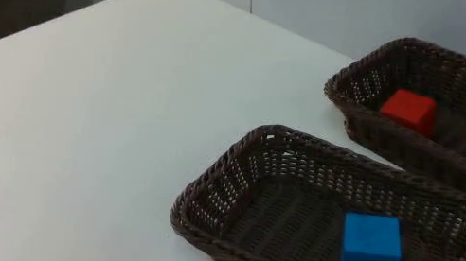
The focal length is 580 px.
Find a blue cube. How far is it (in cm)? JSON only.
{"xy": [371, 252], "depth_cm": 50.8}
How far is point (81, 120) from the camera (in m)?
0.754
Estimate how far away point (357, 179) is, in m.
0.614
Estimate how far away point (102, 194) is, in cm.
64.8
